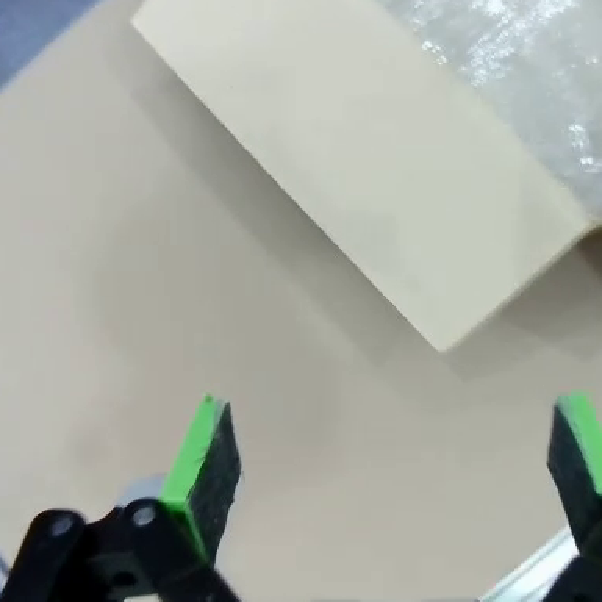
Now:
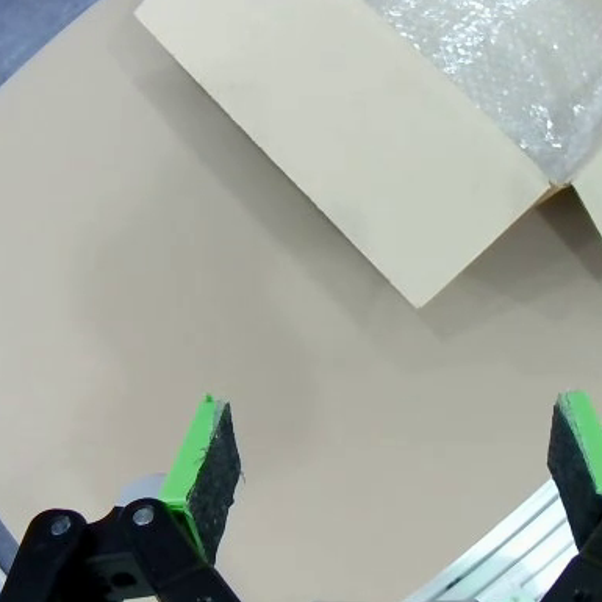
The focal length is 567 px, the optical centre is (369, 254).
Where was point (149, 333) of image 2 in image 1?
[151, 369]
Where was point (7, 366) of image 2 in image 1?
[1, 398]
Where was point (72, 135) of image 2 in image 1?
[68, 151]
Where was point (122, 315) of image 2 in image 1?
[122, 348]
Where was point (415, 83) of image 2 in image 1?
[444, 104]
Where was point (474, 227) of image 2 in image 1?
[508, 266]
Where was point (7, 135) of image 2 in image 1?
out of view
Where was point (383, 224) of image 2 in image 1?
[407, 260]
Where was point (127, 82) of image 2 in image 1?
[126, 94]
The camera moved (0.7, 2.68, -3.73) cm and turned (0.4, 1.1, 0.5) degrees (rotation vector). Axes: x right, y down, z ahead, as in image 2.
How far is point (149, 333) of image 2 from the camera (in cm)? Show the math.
Same point in image 1: (151, 369)
Lens distortion: too large to triangulate
Depth by eye ≈ 43.4 cm
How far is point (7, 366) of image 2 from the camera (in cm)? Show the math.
Same point in image 1: (1, 398)
Lens distortion: too large to triangulate
Depth by eye ≈ 42.3 cm
